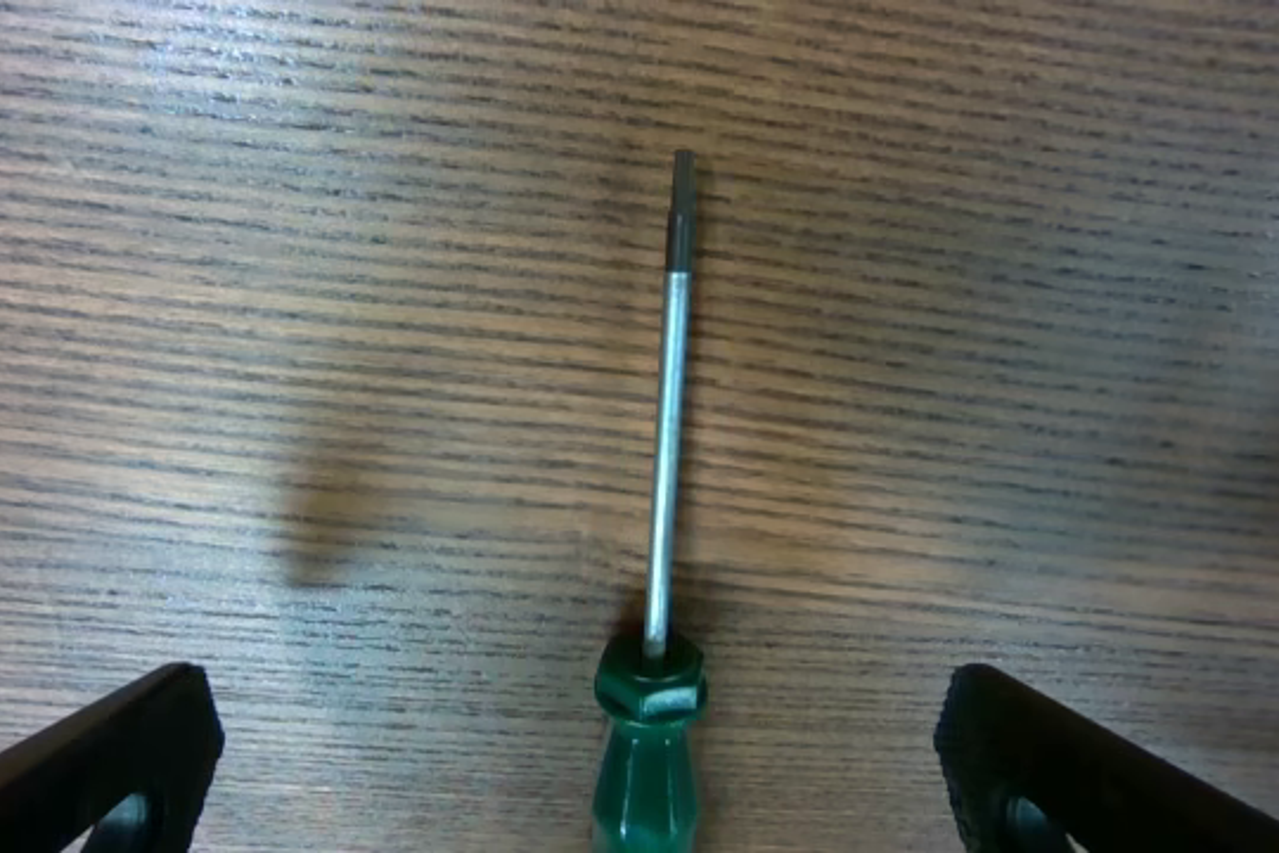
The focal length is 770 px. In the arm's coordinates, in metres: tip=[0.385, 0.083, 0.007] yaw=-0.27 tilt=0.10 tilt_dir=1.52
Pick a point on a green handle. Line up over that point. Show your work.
Green handle: at (650, 764)
Where the gripper would land: (581, 610)
Offset right in the image ≈ 0.010 m
Offset up in the image ≈ -0.016 m
Image right, in the arm's axes = (cos(yaw), sin(yaw)) = (cos(-0.27), sin(-0.27)) = (0.964, -0.267)
Image up, in the arm's axes = (-sin(yaw), cos(yaw)) = (0.267, 0.964)
Move = offset right × image right + offset up × image up = 0.010 × (0.964, -0.267) + (-0.016) × (0.267, 0.964) = (0.005, -0.018) m
Goal = tip + move = (0.385, 0.083) + (0.005, -0.018) = (0.390, 0.065) m
Distance to move = √(0.005² + (-0.018)²) = 0.019 m
Lined up already (within 0.02 m)? 0.019 < 0.02, so yes
